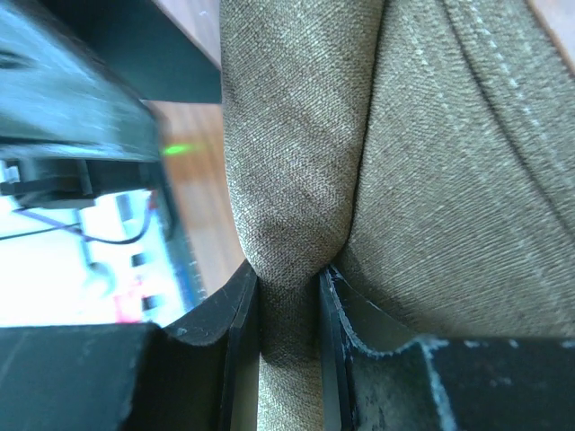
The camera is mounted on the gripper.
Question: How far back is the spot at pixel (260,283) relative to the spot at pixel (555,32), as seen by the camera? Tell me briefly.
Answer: About 5.2 centimeters further away.

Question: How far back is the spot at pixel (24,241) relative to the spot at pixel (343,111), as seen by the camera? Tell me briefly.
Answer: About 210.5 centimeters further away.

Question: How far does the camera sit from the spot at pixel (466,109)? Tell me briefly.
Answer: The camera is 8.3 centimeters from the spot at pixel (466,109).

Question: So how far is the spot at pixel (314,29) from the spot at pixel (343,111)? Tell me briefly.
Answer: Roughly 2.4 centimeters in a straight line.

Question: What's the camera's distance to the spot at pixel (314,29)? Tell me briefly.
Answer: 9.9 centimeters or so.

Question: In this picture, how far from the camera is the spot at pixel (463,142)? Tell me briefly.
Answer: Roughly 8.5 centimeters from the viewpoint.

